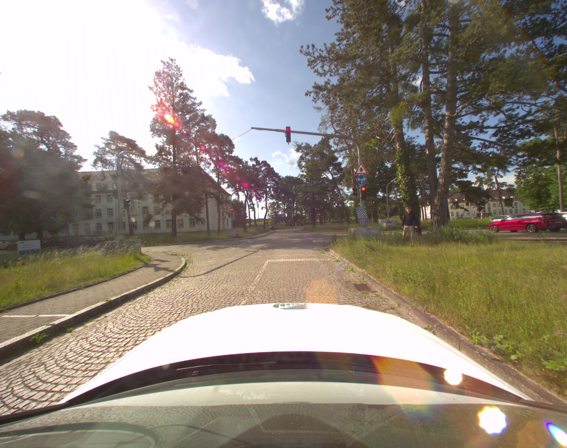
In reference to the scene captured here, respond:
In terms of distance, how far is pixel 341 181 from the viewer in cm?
3988

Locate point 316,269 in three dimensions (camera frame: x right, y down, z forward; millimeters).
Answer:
(977, 1561, 7149)

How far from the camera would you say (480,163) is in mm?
15175

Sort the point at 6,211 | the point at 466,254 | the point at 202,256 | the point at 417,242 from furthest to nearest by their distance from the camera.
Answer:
the point at 6,211 → the point at 202,256 → the point at 417,242 → the point at 466,254

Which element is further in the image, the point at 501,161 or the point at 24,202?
the point at 24,202

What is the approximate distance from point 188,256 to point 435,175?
15.6 meters

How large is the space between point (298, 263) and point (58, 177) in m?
31.6

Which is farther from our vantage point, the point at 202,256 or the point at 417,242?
the point at 202,256

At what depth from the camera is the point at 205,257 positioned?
12.0 metres

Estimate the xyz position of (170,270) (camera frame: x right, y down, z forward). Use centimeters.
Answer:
(-447, 180, 809)

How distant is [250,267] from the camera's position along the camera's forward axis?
301 inches

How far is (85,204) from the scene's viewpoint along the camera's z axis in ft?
86.2

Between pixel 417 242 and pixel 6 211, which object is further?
pixel 6 211

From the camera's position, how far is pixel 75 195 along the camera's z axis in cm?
2725

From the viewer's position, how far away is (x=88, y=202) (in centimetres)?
2907

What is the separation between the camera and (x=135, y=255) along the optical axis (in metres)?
10.5

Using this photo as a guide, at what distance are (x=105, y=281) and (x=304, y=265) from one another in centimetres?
635

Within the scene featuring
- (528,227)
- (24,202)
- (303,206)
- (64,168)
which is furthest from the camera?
(303,206)

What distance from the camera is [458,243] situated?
8.16 meters

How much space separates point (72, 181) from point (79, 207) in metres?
3.50

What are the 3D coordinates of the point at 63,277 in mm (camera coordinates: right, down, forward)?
(-6281, 1516, 5953)

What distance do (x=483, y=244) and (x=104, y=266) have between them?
13.2 m

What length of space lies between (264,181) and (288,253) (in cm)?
2379
